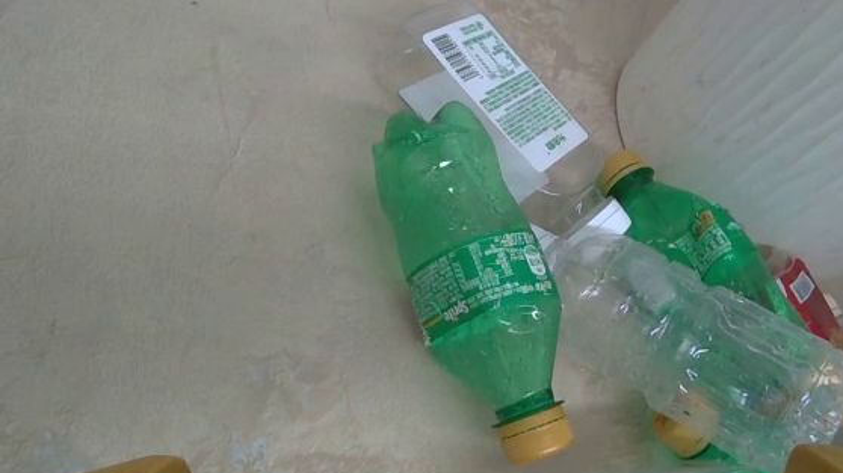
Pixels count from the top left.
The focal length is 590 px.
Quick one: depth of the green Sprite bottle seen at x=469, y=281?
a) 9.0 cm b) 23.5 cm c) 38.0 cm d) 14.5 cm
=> b
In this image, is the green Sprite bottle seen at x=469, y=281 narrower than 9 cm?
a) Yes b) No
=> a
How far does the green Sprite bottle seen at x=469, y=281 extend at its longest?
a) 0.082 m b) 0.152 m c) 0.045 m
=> b
